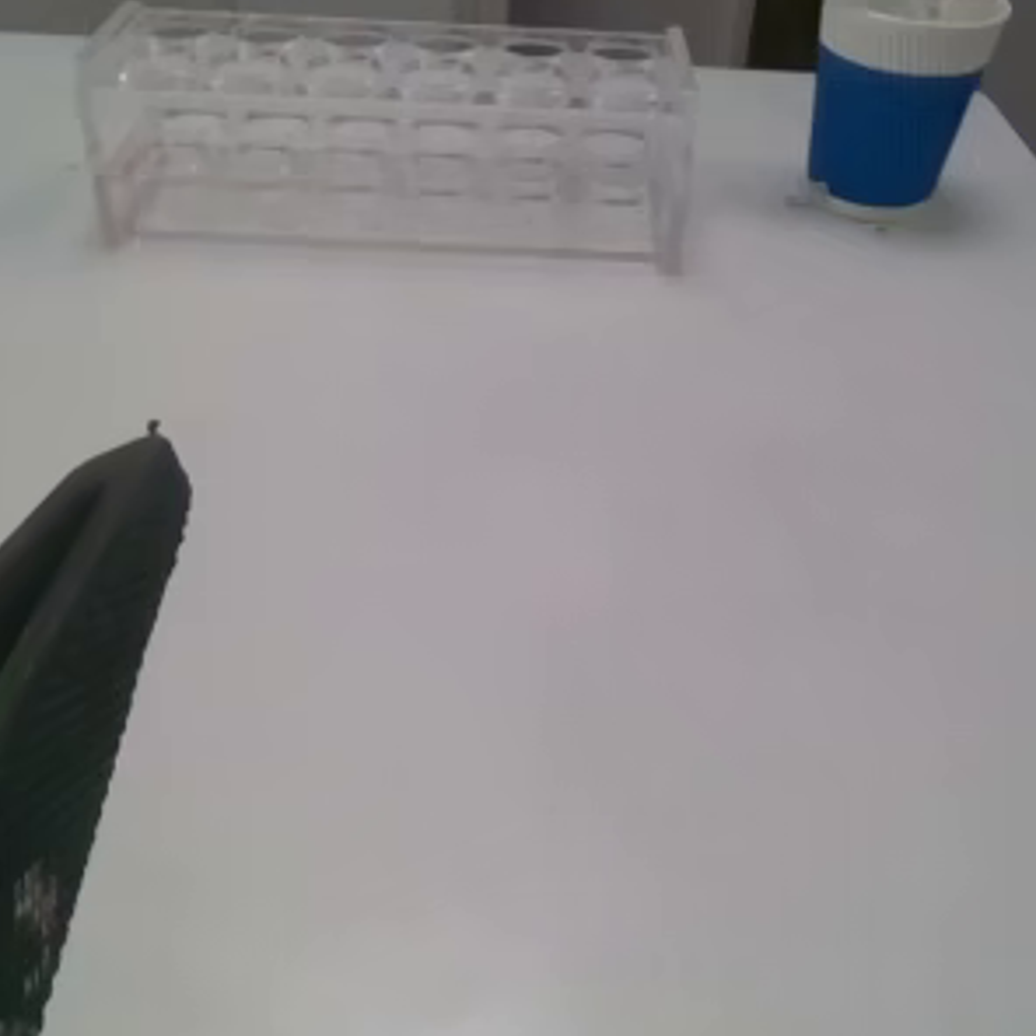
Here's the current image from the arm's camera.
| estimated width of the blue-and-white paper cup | 0.06 meters |
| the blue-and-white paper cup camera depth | 0.46 meters |
